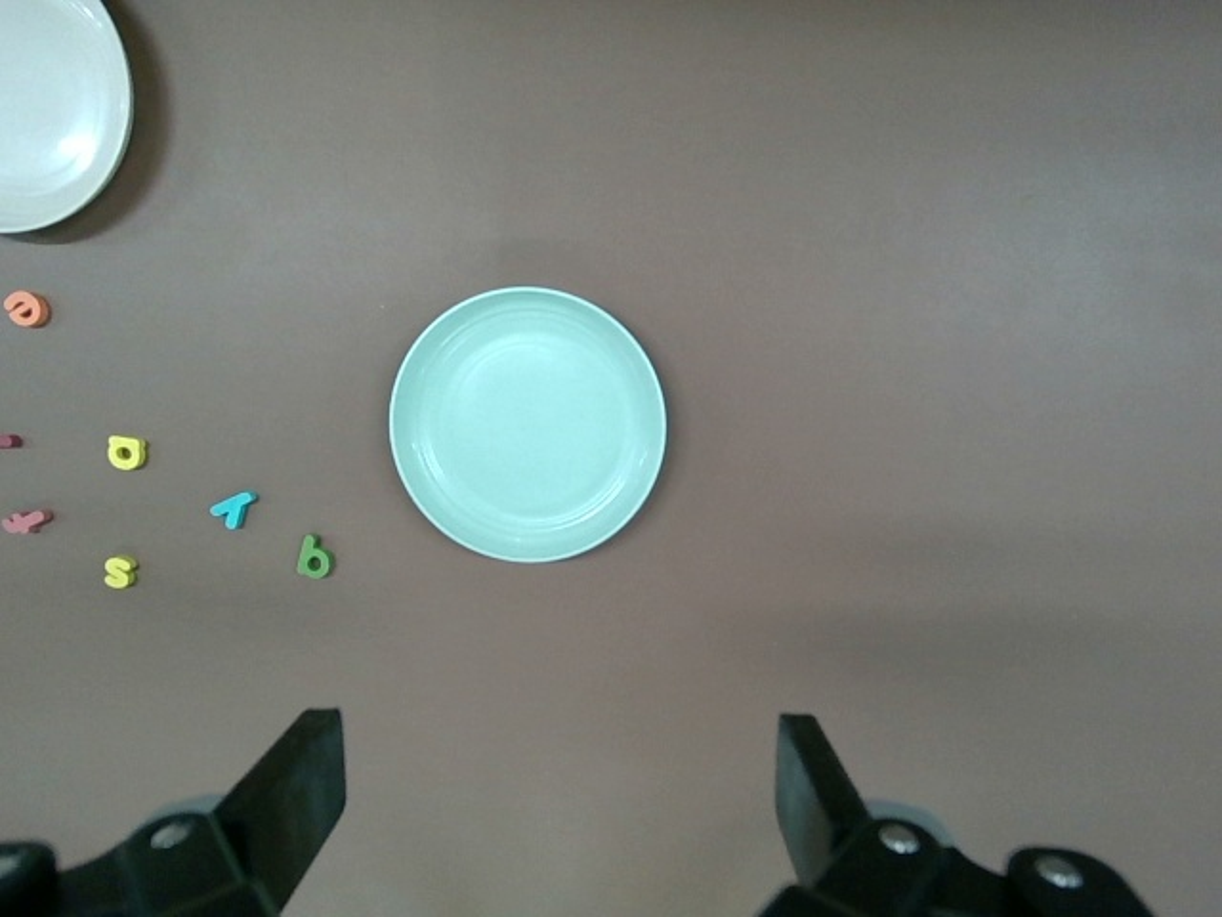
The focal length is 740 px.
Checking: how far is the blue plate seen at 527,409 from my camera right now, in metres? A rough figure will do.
0.55

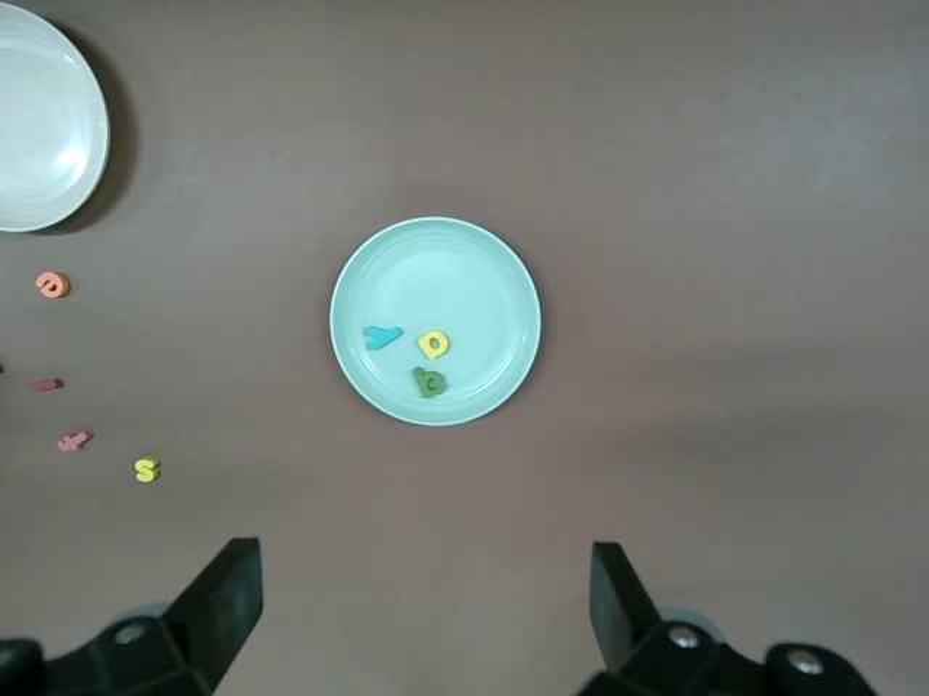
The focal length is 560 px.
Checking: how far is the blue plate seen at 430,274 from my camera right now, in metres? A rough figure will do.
0.54

